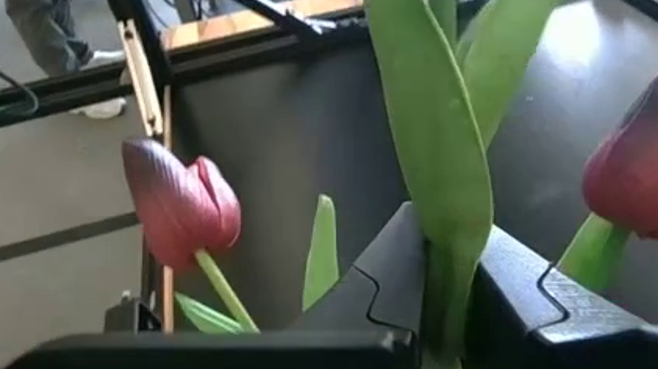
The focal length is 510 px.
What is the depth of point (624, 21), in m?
0.76
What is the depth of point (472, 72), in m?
0.09
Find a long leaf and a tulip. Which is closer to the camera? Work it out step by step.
Long leaf: pixel (432, 118), depth ≈ 8.6 cm
Tulip: pixel (657, 177), depth ≈ 12.9 cm
Compare the depths: 8.6 < 12.9
Answer: long leaf
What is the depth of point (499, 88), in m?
0.09
